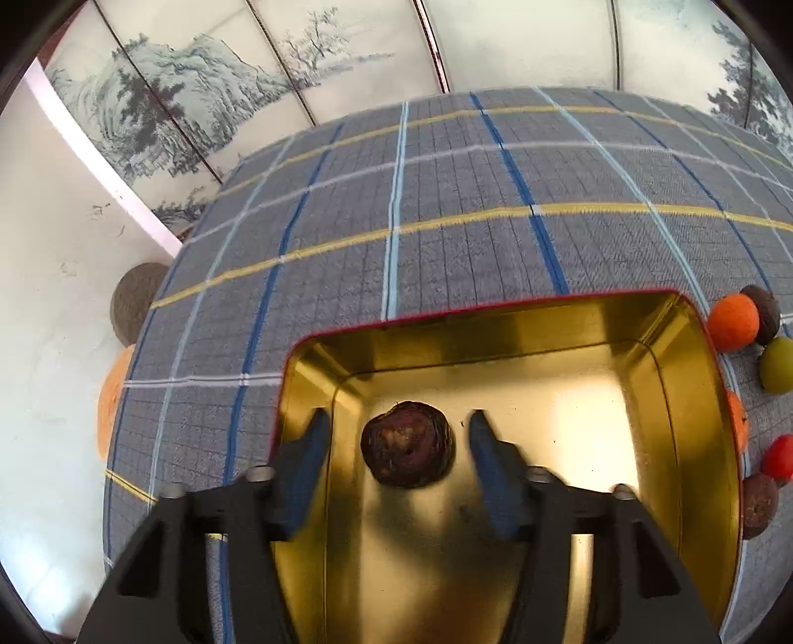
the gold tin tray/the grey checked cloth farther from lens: The grey checked cloth
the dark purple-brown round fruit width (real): 3.8 cm
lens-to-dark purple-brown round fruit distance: 11.1 cm
